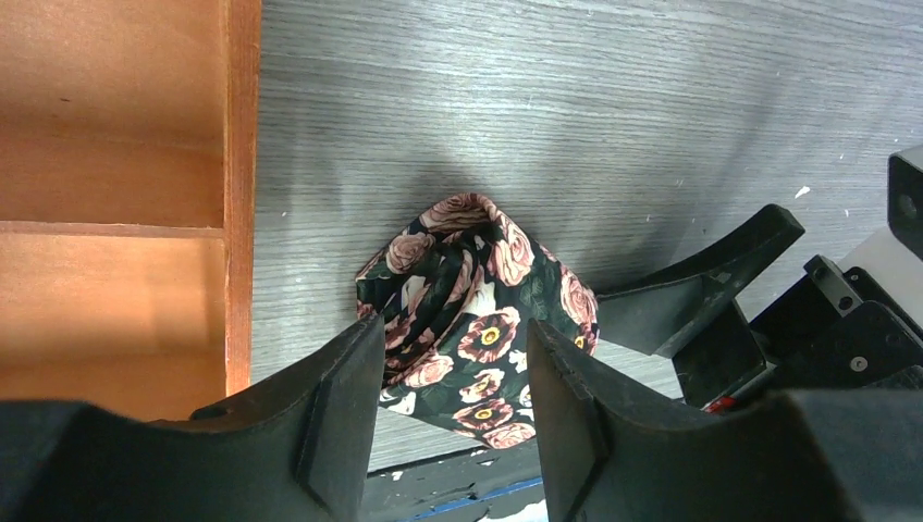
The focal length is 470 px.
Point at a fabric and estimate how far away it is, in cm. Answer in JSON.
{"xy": [463, 277], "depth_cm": 16.3}
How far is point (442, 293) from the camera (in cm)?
16.8
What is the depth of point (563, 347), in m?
0.107
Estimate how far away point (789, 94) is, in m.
0.224
